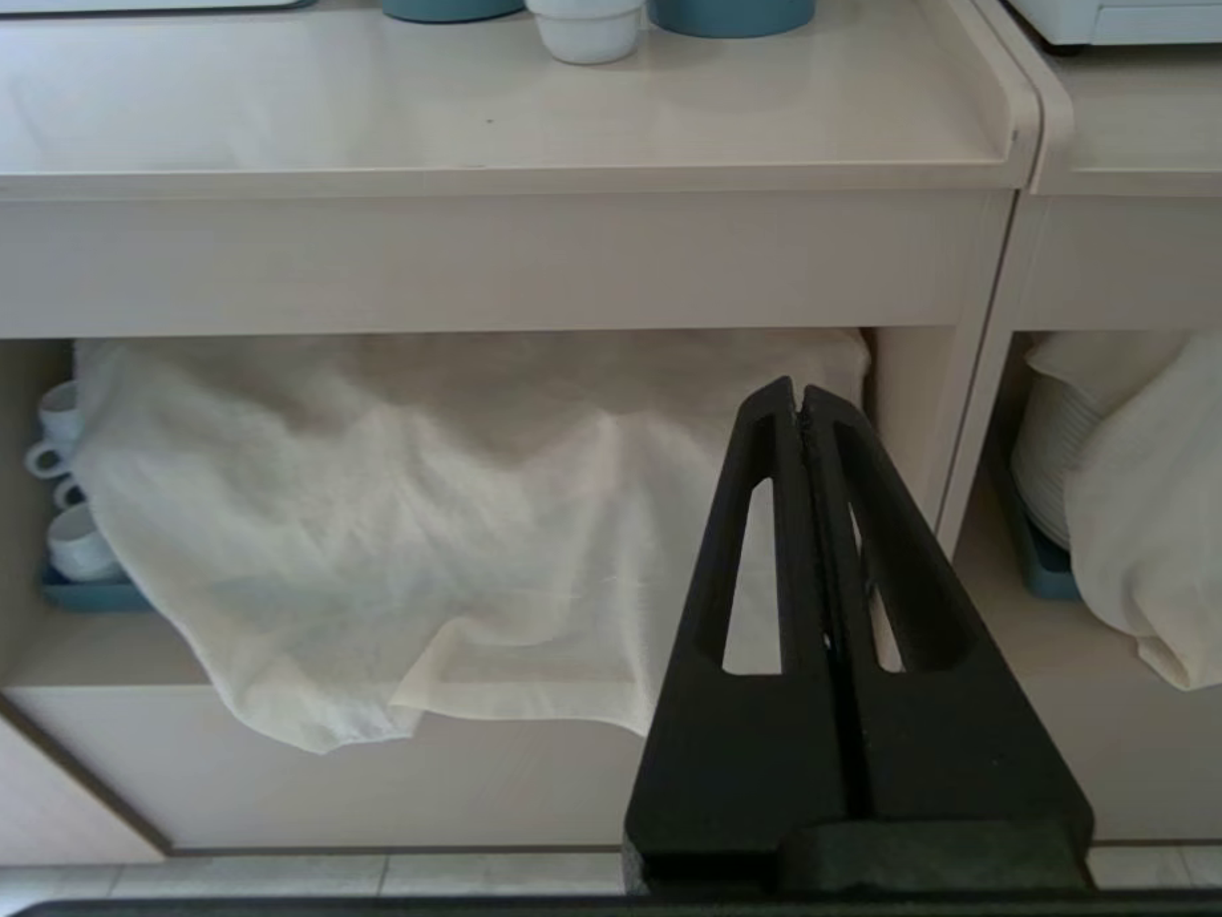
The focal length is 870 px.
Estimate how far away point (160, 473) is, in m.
0.748
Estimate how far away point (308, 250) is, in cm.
45.9
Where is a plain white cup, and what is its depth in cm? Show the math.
Pixel: (81, 556)
Opposite edges: (59, 514), (94, 581)
Apparent size = sqrt((94 - 59)^2 + (581 - 514)^2) = 76 px
Real size ≈ 7.0 cm
Depth = focal length * real size / apparent size = 870 * 7.0 / 76 = 80.1 cm
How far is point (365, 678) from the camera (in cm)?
77.7
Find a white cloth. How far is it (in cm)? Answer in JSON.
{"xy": [400, 509], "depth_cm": 74.1}
